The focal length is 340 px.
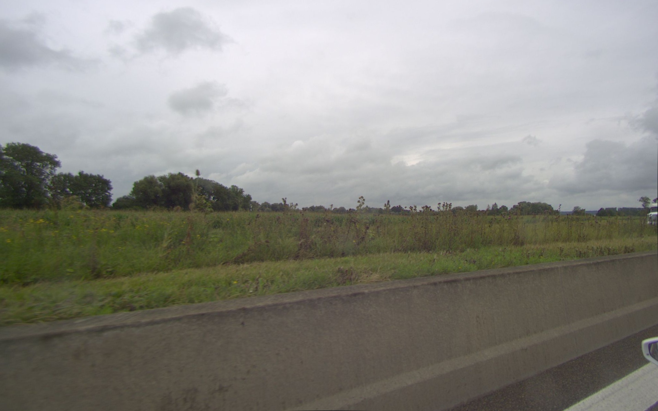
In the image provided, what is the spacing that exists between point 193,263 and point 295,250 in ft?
3.62

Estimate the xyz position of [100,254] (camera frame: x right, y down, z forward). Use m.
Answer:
(-2.22, 0.43, 3.24)

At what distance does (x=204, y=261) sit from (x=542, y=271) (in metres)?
3.47

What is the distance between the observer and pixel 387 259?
12.1 ft

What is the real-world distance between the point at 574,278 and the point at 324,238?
2.90 metres

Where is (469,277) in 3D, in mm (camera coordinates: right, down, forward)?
(1199, 586, 2939)

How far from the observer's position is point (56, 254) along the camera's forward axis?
9.66 ft

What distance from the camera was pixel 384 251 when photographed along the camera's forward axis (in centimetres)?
444

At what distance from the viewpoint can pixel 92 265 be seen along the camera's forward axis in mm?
3025

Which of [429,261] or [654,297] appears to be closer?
[429,261]

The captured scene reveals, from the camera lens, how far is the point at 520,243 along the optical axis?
6.25 m

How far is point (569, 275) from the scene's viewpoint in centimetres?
376

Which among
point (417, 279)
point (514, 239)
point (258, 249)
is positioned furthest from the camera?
point (514, 239)

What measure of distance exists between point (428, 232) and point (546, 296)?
2.00m

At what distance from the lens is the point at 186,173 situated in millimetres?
3663

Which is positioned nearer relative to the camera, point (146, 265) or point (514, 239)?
point (146, 265)

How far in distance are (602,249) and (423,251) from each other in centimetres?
272

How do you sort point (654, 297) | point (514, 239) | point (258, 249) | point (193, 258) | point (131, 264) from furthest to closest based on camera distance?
point (514, 239) → point (654, 297) → point (258, 249) → point (193, 258) → point (131, 264)

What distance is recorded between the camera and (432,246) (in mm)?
5137

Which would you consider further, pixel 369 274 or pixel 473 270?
pixel 473 270

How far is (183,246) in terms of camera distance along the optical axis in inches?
143

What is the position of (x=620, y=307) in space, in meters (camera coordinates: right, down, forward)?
(3.68, 1.22, 4.30)

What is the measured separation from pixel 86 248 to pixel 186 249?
2.87ft
